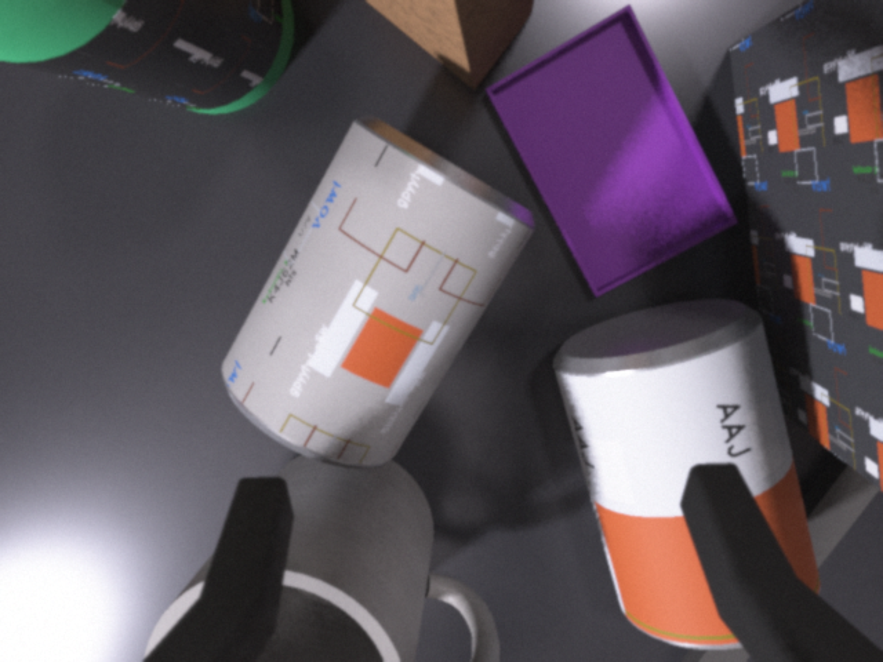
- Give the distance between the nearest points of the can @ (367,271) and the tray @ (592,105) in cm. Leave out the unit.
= 1.3
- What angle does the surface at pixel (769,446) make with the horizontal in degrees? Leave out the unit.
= 41
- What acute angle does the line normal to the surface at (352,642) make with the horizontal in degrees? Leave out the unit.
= 1
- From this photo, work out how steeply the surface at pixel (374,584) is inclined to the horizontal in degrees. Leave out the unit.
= 89
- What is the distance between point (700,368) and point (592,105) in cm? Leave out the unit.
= 11.7
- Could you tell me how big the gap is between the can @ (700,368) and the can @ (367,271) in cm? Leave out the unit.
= 3.3
